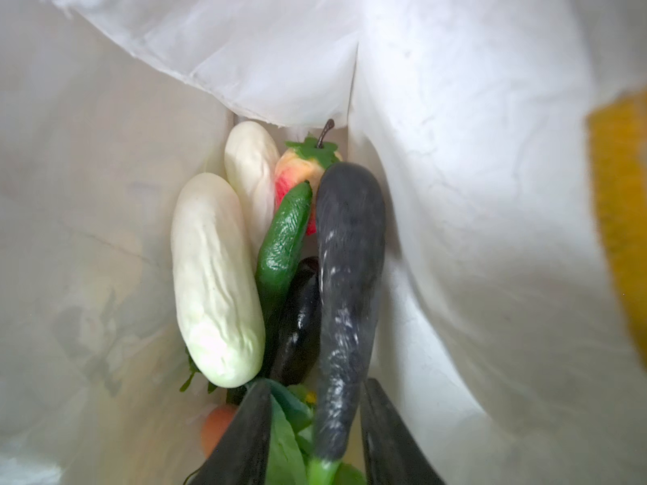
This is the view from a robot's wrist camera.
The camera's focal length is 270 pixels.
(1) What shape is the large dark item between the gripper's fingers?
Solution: It is long and rounded, narrowing toward its green end.
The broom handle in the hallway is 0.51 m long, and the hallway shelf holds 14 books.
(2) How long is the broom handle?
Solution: The broom handle is 0.51 m long.
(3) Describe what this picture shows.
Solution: A gripper with dark fingers reaches into a pale bag or sack holding white, green, dark and reddish produce-like items.
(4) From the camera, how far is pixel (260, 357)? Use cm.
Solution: 14.8 cm
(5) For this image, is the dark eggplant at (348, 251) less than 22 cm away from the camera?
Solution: Yes
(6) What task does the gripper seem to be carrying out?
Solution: picking vegetables from a bag
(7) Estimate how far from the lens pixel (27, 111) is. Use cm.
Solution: 8.3 cm
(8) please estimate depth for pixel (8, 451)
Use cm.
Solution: 9.6 cm
